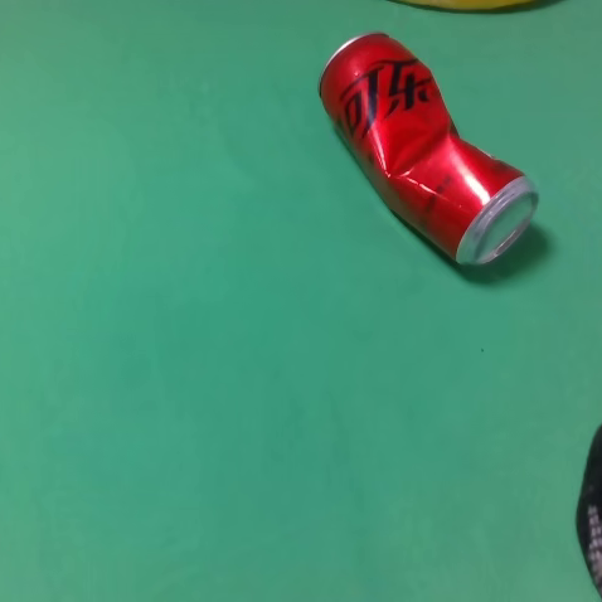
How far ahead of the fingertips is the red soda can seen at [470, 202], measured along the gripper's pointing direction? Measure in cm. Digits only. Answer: 26.0
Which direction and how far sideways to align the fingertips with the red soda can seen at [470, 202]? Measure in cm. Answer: right 11.2
